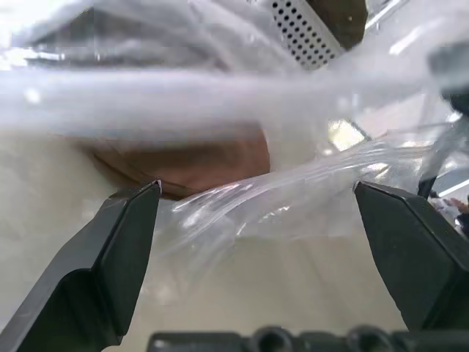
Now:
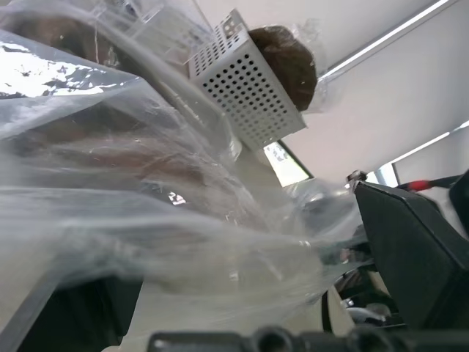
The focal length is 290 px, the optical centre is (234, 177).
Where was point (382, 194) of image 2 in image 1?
on the gripper
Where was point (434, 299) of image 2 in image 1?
on the gripper
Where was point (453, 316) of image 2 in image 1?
on the gripper
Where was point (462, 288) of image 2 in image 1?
on the gripper
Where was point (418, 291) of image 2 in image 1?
on the gripper
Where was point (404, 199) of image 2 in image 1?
on the gripper
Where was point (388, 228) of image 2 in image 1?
on the gripper
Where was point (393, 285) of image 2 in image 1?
on the gripper
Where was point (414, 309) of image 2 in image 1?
on the gripper
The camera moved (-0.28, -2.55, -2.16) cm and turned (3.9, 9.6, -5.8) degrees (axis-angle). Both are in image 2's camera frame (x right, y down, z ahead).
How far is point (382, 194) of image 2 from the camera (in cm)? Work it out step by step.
In image 1: it moves with the camera, so can't triangulate
Depth ≈ 9.0 cm
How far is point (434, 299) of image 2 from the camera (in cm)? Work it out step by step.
In image 1: it moves with the camera, so can't triangulate
Depth ≈ 6.8 cm
